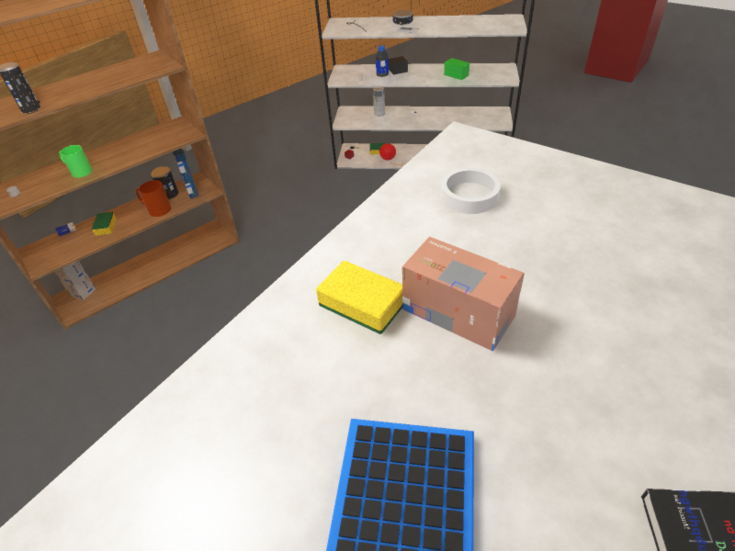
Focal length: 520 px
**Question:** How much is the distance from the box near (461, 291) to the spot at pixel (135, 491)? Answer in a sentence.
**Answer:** In the real scene, the box near (461, 291) and the spot at pixel (135, 491) are separated by 402 mm, point to point.

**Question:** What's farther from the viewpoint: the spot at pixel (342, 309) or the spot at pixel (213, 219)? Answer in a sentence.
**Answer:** Between the spot at pixel (342, 309) and the spot at pixel (213, 219), the greater distance from the camera belongs to the spot at pixel (213, 219).

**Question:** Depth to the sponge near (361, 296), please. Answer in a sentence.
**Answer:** From the look of it, the sponge near (361, 296) is 661 mm from the camera.

